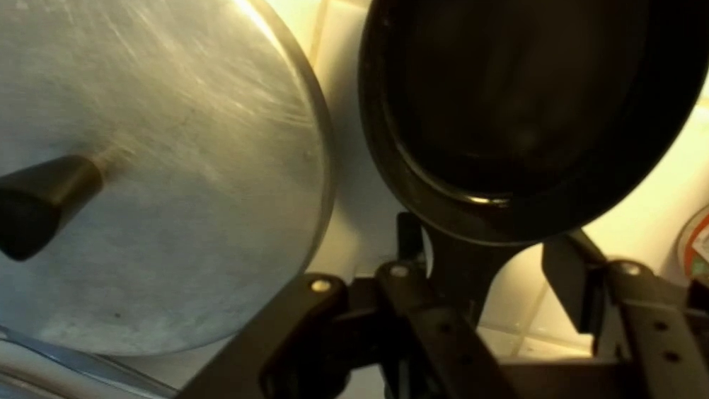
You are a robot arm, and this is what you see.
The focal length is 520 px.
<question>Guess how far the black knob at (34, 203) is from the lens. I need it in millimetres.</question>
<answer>137mm.</answer>
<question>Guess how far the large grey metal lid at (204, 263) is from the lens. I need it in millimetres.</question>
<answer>183mm.</answer>
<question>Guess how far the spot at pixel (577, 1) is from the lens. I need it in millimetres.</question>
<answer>137mm.</answer>
